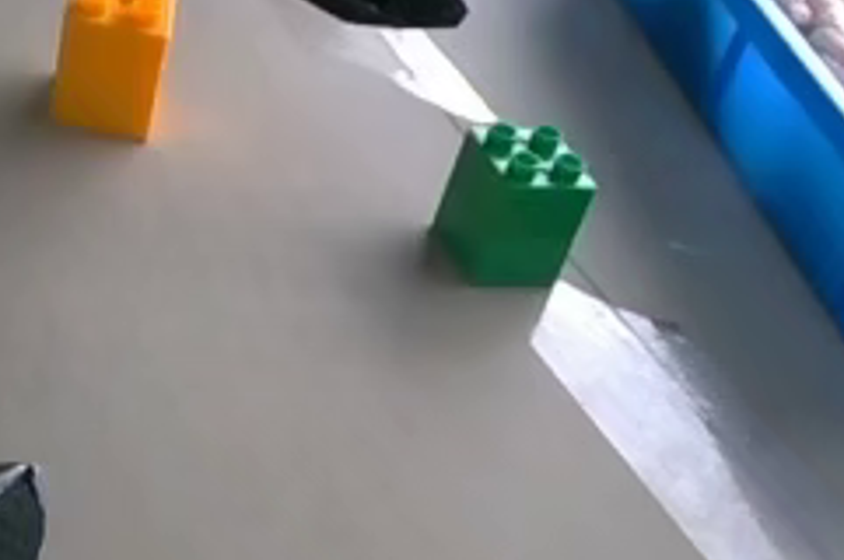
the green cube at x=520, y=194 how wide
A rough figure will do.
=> 4 cm
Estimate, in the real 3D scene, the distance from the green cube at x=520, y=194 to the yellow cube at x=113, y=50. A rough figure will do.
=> 13 cm
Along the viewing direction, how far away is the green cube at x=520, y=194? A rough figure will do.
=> 41 cm
